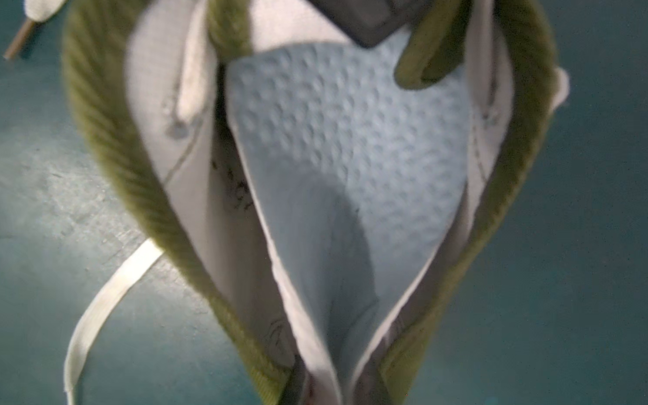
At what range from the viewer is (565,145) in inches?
6.78

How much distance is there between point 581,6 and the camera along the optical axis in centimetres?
15.6

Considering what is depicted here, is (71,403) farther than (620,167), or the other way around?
(620,167)

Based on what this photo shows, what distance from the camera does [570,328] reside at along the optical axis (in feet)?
0.658

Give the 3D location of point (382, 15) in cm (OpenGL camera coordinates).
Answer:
(1.0, 3.1, -5.3)

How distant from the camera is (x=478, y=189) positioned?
73 mm

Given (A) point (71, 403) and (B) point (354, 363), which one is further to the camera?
(A) point (71, 403)

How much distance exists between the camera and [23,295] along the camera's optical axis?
0.467ft

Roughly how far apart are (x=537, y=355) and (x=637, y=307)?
0.081m

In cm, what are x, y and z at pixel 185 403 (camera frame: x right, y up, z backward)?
(-8.0, -10.8, -16.6)

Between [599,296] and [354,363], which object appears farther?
[599,296]

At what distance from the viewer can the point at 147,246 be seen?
0.146 meters

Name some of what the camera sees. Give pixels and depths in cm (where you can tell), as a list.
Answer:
- shoe (105,145): 5.0 cm
- insole (345,140)
- tongue (422,59)

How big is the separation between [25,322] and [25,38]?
12.4 cm

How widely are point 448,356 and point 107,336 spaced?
200 mm

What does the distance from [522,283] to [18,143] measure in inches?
10.98

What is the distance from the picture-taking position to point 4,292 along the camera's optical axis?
0.463 ft

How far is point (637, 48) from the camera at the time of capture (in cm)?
16.6
